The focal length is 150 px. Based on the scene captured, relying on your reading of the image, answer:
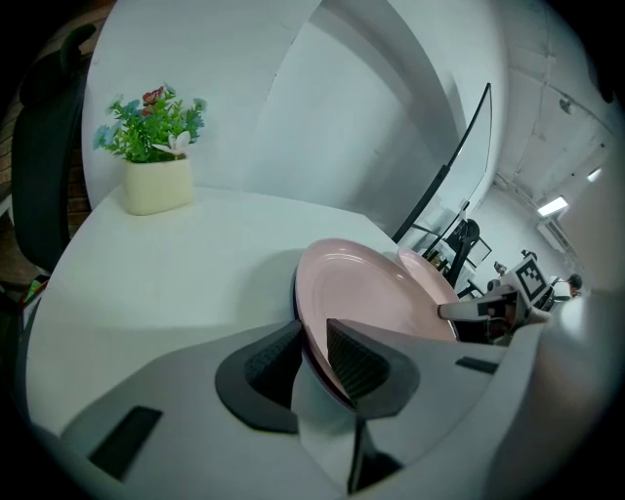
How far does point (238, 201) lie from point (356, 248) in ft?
0.845

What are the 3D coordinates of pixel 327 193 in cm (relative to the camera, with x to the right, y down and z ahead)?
(5.8, -27.0, 69.9)

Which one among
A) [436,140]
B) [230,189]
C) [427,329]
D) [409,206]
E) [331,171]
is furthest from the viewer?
[409,206]

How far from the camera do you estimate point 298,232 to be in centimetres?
29.1

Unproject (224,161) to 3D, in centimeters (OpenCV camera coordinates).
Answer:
(-19.9, -18.9, 26.3)

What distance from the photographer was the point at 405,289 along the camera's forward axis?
228 millimetres

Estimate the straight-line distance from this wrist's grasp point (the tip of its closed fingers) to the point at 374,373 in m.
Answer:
0.058

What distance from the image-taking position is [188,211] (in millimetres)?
200

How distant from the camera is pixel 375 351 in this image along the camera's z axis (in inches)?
2.33

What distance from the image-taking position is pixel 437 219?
34.28 inches

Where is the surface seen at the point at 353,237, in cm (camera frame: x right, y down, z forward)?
(10.0, -3.0, 38.9)

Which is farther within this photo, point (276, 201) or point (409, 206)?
point (409, 206)

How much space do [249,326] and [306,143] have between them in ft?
1.941

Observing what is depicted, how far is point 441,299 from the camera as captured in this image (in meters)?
0.343

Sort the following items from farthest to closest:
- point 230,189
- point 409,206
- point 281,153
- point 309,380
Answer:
point 409,206
point 281,153
point 230,189
point 309,380

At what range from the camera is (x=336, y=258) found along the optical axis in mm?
199

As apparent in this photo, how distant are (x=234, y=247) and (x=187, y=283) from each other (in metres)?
0.081

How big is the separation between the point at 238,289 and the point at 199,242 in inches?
3.58

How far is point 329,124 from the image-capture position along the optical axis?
18.25 inches

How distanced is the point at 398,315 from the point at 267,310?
187 mm

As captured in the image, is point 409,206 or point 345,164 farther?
point 409,206

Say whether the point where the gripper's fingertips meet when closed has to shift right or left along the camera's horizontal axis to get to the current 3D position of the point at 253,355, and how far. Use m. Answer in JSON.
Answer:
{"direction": "left", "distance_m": 0.036}

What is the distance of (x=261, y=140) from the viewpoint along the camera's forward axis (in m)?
0.407

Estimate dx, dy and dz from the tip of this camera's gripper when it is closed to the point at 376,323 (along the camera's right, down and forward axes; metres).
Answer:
(0.069, 0.042, 0.059)

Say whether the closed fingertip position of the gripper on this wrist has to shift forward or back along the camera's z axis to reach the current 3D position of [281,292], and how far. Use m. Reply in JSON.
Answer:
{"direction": "forward", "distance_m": 0.062}

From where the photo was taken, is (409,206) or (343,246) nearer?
(343,246)

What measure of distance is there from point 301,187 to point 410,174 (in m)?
0.809
